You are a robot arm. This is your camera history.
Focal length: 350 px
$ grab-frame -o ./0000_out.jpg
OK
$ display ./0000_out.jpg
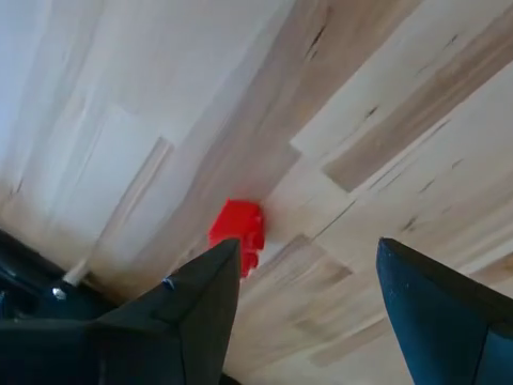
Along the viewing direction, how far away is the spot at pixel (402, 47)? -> 15 cm
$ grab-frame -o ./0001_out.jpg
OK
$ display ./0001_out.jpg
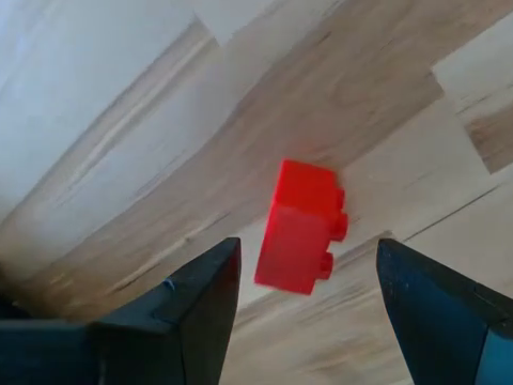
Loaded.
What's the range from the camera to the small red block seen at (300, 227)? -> 10 cm
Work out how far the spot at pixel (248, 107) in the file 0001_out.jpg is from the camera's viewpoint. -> 12 cm
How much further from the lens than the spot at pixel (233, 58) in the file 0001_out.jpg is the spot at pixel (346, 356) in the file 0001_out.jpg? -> 6 cm
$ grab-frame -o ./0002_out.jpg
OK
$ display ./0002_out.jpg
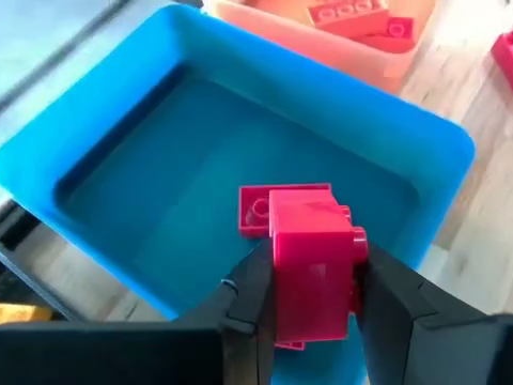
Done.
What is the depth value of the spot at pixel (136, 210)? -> 28 cm
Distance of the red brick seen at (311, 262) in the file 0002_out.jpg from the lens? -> 9 cm
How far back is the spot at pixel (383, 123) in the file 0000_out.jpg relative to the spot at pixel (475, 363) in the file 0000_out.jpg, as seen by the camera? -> 11 cm
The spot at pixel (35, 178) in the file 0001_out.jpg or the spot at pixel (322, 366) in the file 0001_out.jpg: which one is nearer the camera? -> the spot at pixel (35, 178) in the file 0001_out.jpg
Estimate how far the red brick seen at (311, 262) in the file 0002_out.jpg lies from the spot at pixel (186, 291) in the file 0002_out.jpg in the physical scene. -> 18 cm
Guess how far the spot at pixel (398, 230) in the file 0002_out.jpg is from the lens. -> 25 cm
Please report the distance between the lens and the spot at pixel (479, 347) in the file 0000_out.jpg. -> 6 cm
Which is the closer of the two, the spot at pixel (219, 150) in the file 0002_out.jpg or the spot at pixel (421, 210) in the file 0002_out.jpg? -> the spot at pixel (421, 210) in the file 0002_out.jpg
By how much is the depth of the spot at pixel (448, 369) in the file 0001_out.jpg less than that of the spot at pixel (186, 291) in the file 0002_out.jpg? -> 18 cm
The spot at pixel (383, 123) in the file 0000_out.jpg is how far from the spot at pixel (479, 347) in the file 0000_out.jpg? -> 13 cm
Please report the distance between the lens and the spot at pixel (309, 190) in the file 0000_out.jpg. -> 20 cm
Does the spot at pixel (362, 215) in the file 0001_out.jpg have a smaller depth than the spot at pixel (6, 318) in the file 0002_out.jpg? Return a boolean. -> true
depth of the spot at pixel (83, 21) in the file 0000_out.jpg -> 18 cm
